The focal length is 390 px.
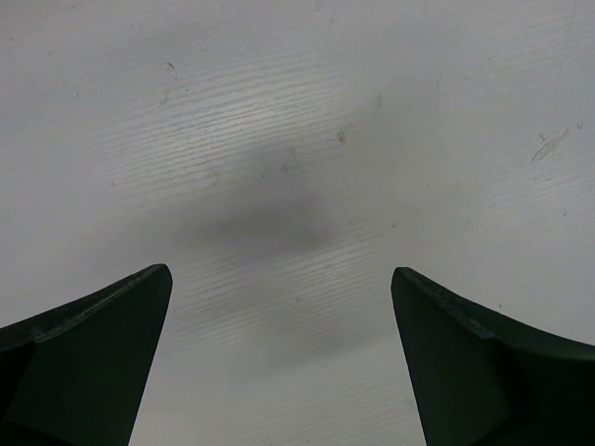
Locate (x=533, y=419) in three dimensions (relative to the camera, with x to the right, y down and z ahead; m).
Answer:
(0.039, 0.033, 0.063)

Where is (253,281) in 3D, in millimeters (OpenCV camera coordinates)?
(-27, 36, 233)

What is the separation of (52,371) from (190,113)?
0.164m

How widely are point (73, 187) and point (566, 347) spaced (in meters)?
0.232

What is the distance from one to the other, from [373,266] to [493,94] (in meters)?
0.124

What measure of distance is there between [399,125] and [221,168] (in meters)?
0.106

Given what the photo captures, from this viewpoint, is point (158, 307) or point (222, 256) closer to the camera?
point (158, 307)

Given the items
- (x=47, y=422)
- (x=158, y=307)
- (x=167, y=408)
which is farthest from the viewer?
(x=167, y=408)

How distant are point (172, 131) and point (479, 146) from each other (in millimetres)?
180

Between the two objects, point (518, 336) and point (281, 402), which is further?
point (281, 402)

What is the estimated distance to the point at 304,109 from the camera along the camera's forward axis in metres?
0.219

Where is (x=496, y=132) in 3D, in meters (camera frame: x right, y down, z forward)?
(0.120, -0.055, 0.231)

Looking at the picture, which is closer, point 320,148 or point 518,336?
point 518,336

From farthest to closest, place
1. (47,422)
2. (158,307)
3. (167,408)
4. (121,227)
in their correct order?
(167,408) > (121,227) > (158,307) > (47,422)

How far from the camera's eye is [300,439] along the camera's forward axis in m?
0.255

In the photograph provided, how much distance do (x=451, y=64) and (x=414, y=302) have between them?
0.162 metres

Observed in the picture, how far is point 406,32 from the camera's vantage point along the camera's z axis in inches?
8.53

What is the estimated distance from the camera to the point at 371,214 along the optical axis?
23.3 centimetres

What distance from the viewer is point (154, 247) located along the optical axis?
0.736ft

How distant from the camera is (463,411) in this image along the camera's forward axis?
8.7cm

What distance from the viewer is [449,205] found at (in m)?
0.237

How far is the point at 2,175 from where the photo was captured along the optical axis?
0.687 feet

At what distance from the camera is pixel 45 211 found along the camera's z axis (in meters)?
0.215
